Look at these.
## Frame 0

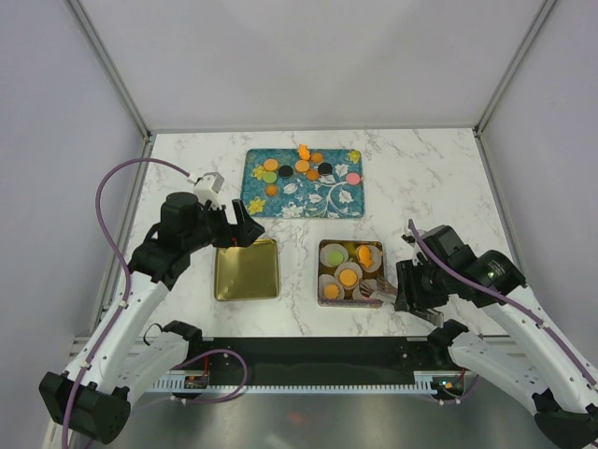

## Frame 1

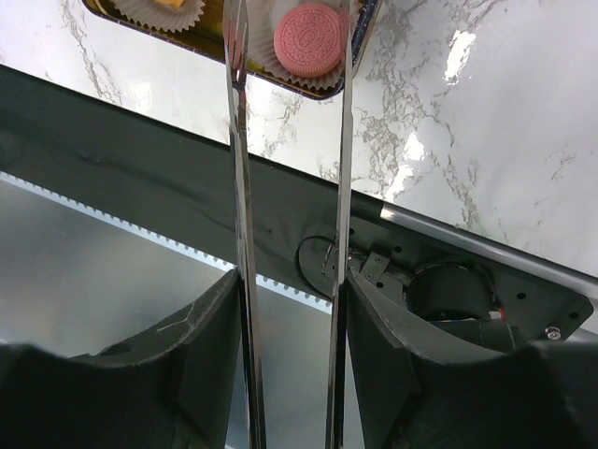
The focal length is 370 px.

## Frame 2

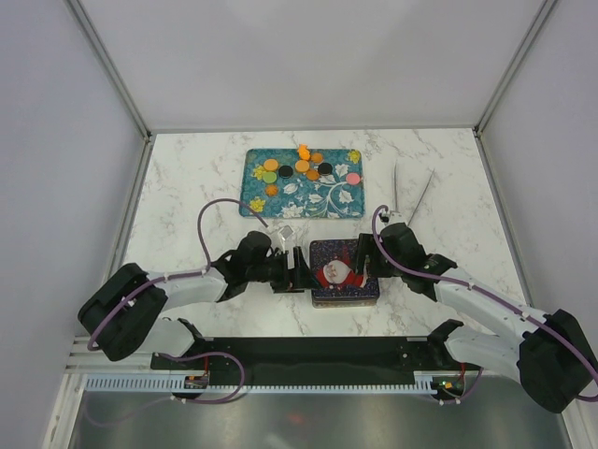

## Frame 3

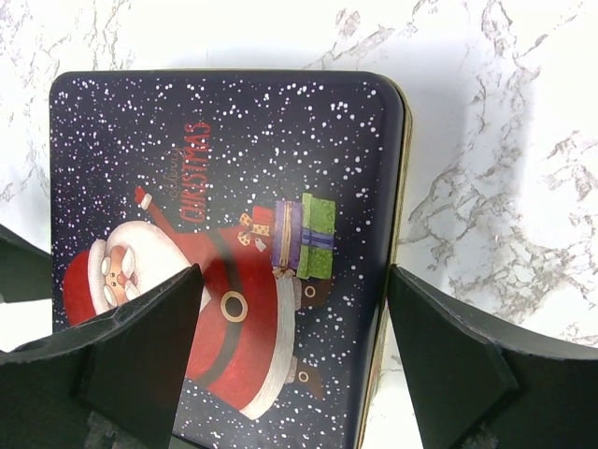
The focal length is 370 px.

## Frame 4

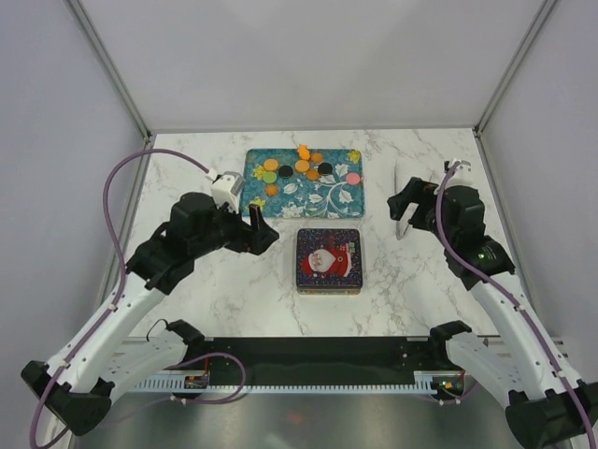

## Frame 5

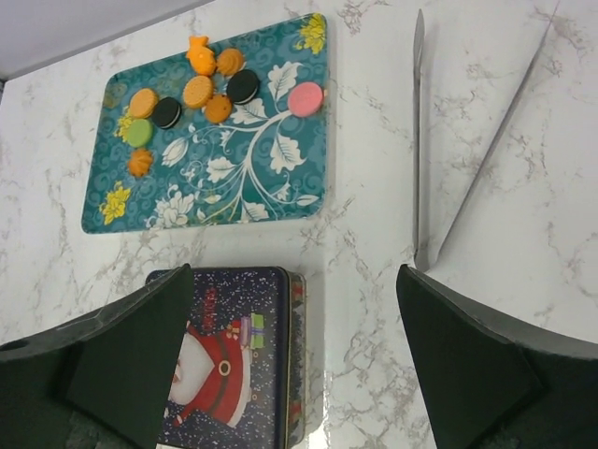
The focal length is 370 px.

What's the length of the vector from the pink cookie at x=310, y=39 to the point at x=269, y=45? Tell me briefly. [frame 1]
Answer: Somewhere around 2.8 cm.
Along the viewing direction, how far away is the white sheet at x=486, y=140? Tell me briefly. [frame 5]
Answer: Maybe 35.4 cm.
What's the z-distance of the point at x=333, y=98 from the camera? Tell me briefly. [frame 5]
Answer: 43.1 cm or so.
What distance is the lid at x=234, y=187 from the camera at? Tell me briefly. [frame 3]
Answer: Looks like 14.3 cm.
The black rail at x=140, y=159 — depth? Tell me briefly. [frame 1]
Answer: About 33.3 cm from the camera.
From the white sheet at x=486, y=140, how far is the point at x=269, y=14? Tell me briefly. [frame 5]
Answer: approx 34.2 cm
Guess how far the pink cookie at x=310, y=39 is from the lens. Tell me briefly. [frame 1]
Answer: Maybe 21.7 cm.
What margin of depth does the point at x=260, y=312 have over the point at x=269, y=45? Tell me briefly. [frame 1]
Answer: 16.0 cm more distance.
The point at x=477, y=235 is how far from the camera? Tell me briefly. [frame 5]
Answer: Close to 33.7 cm.
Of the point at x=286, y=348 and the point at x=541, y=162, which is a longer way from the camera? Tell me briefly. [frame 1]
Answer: the point at x=286, y=348
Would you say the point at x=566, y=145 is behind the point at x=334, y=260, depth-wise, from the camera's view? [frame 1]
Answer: no
